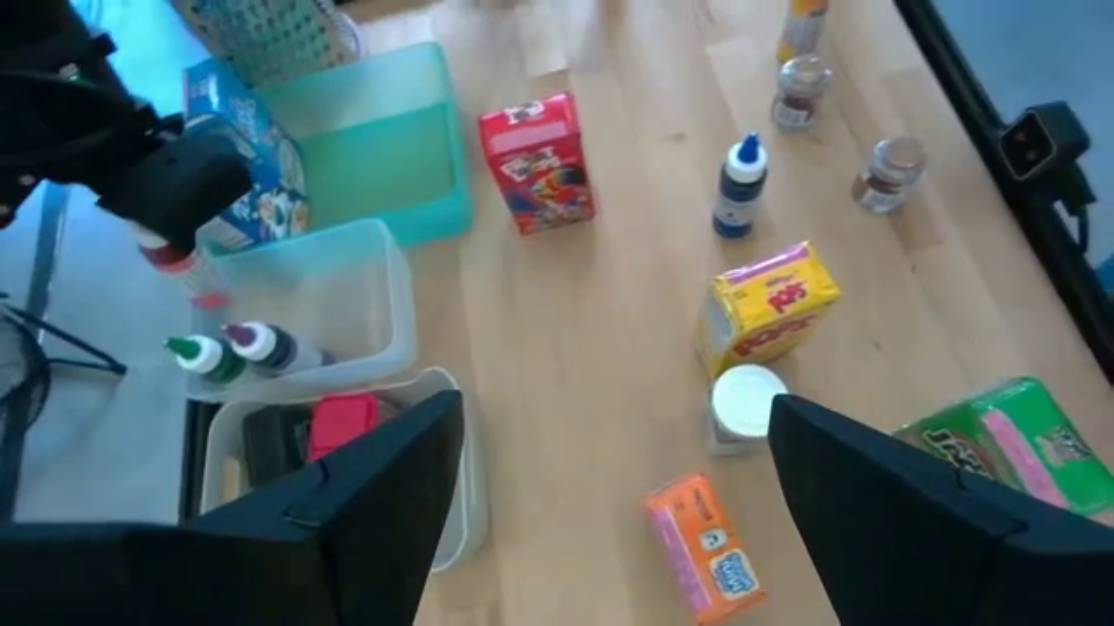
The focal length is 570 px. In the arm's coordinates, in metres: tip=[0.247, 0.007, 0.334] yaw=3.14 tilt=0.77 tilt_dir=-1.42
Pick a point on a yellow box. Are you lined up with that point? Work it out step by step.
Yellow box: pixel (771, 296)
Spot straight below the gripper: (644, 510)
Error right in the picture ≈ 0.085 m
Error up in the picture ≈ 0.121 m
Picture right, in the arm's axes = (cos(yaw), sin(yaw)) = (cos(3.14), sin(3.14)) = (-1.000, 0.002)
Picture up, in the arm's axes = (-sin(yaw), cos(yaw)) = (-0.002, -1.000)
Move = error right × picture right + error up × picture up = 0.085 × (-1.000, 0.002) + 0.121 × (-0.002, -1.000) = (-0.085, -0.121) m
New position = tip + move = (0.247, 0.007) + (-0.085, -0.121) = (0.162, -0.114) m
Length of the move = √((-0.085)² + (-0.121)²) = 0.148 m
Lined up (within 0.02 m)? 0.148 ≥ 0.02, so no
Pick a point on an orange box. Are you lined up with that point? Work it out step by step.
Orange box: pixel (718, 579)
Spot straight below the gripper: (644, 510)
Error right in the picture ≈ 0.036 m
Error up in the picture ≈ -0.036 m
Picture right, in the arm's axes = (cos(yaw), sin(yaw)) = (cos(3.14), sin(3.14)) = (-1.000, 0.002)
Picture up, in the arm's axes = (-sin(yaw), cos(yaw)) = (-0.002, -1.000)
Move = error right × picture right + error up × picture up = 0.036 × (-1.000, 0.002) + (-0.036) × (-0.002, -1.000) = (-0.036, 0.036) m
New position = tip + move = (0.247, 0.007) + (-0.036, 0.036) = (0.211, 0.043) m
Length of the move = √((-0.036)² + 0.036²) = 0.051 m
Lined up (within 0.02 m)? 0.051 ≥ 0.02, so no
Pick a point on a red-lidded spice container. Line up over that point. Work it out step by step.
Red-lidded spice container: pixel (892, 174)
Spot straight below the gripper: (644, 510)
Error right in the picture ≈ 0.208 m
Error up in the picture ≈ 0.251 m
Picture right, in the arm's axes = (cos(yaw), sin(yaw)) = (cos(3.14), sin(3.14)) = (-1.000, 0.002)
Picture up, in the arm's axes = (-sin(yaw), cos(yaw)) = (-0.002, -1.000)
Move = error right × picture right + error up × picture up = 0.208 × (-1.000, 0.002) + 0.251 × (-0.002, -1.000) = (-0.209, -0.251) m
New position = tip + move = (0.247, 0.007) + (-0.209, -0.251) = (0.038, -0.244) m
Length of the move = √((-0.209)² + (-0.251)²) = 0.327 m
Lined up before the move (within 0.02 m)? 0.327 ≥ 0.02, so no
